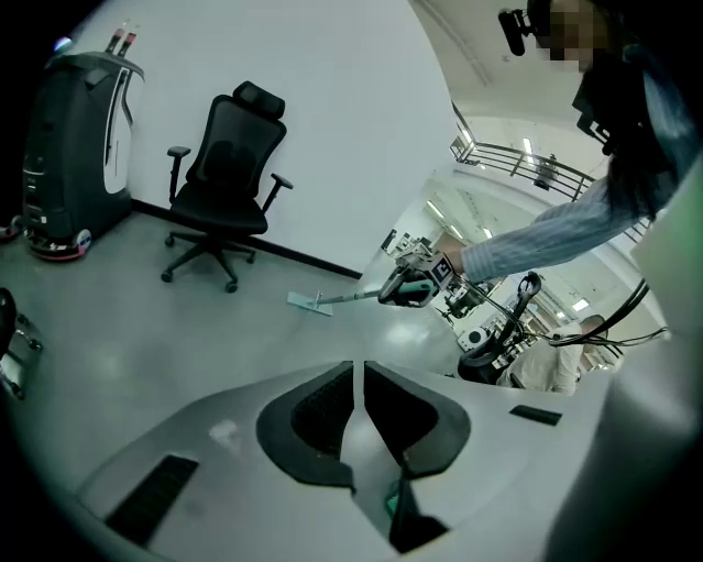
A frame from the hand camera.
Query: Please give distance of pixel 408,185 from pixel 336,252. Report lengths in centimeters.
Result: 97.1 cm
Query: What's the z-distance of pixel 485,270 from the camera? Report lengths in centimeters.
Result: 29.7 cm
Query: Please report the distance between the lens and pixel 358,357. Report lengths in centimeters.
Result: 104.8 cm
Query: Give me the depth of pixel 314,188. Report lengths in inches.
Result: 47.5 in
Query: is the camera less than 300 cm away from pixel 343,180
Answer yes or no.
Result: yes
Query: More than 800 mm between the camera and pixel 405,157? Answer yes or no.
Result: yes
